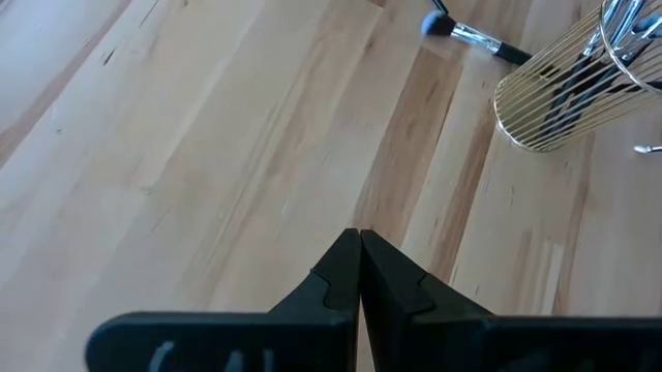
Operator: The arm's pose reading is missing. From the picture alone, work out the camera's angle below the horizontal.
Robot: 73°
